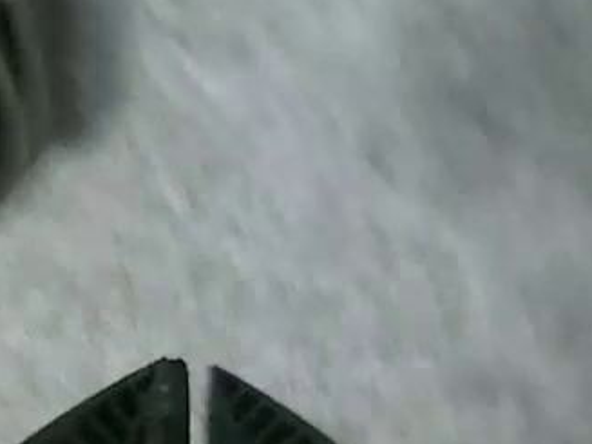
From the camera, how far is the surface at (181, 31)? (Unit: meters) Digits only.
0.184
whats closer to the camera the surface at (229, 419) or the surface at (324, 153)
surface at (229, 419)
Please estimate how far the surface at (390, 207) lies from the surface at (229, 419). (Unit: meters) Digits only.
0.095
